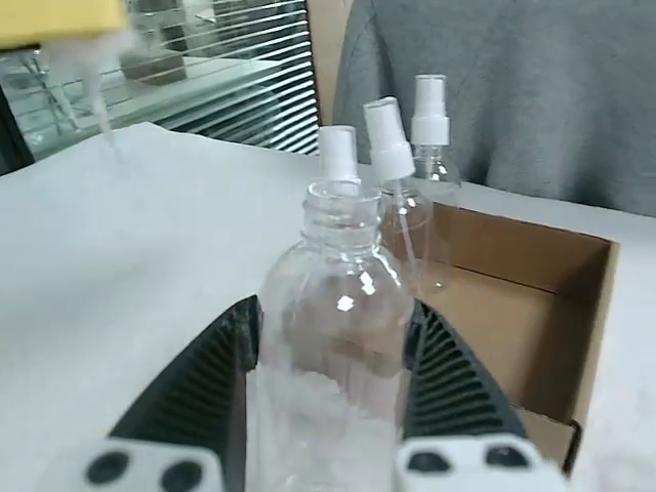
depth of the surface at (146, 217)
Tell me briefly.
Depth: 47.9 centimetres.
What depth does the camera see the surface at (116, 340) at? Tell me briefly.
Close to 33.6 centimetres.
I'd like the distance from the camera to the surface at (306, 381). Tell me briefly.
Close to 12.9 centimetres.
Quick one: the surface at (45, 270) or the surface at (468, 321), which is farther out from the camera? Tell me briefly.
I'd go with the surface at (45, 270).
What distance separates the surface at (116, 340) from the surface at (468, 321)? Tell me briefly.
Roughly 25.6 centimetres.
